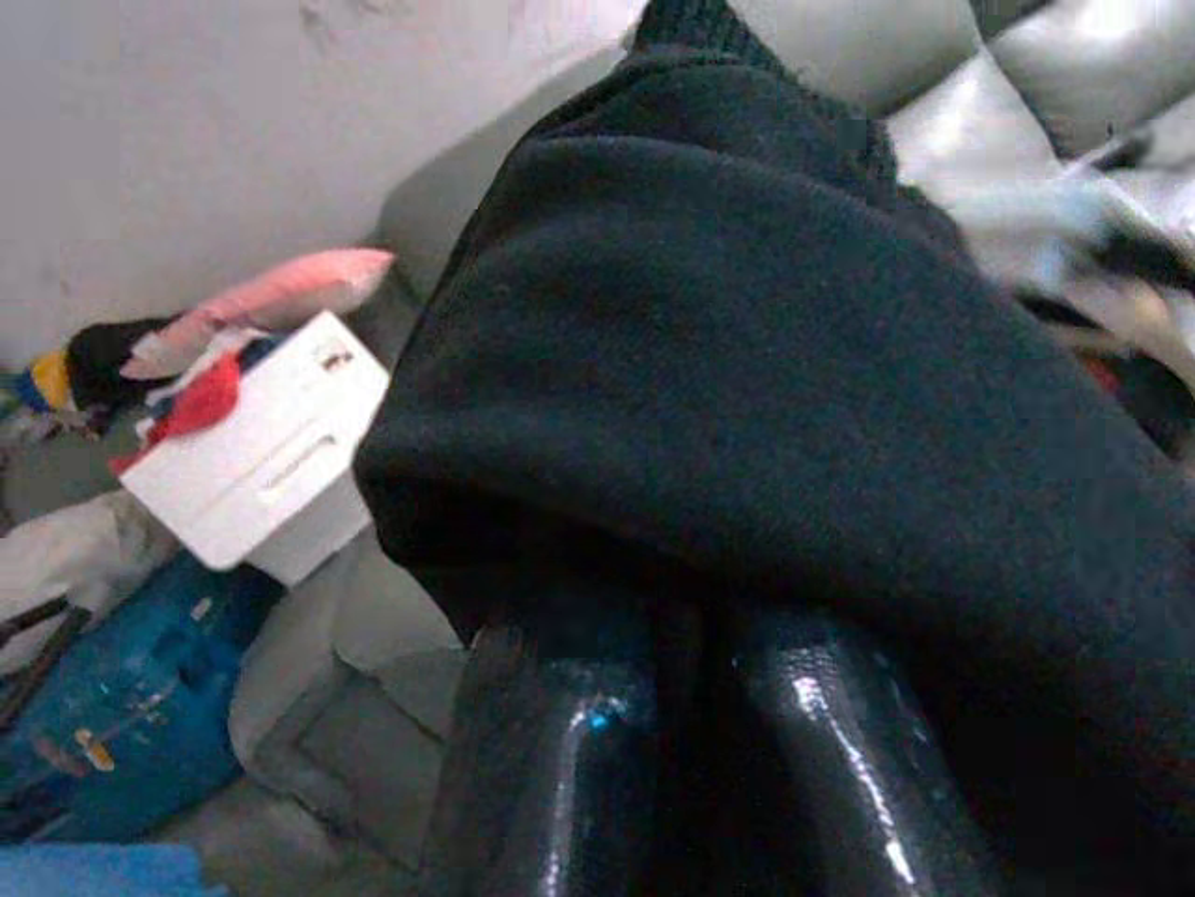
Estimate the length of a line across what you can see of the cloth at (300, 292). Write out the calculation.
True size ~ 41.9 cm
Opposite edges: (132, 354), (392, 259)
Size in pixels = sqrt((392 - 132)**2 + (354 - 259)**2) = 277 px
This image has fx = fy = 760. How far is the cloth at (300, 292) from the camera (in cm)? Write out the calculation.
Distance = focal length * true size / size in pixels = 760 * 41.9 / 277 = 115.0 cm
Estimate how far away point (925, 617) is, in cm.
6.1
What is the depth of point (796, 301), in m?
0.07
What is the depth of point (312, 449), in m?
1.03
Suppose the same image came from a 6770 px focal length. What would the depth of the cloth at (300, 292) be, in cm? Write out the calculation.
Distance = focal length * true size / size in pixels = 6770 * 41.9 / 277 = 1024.1 cm
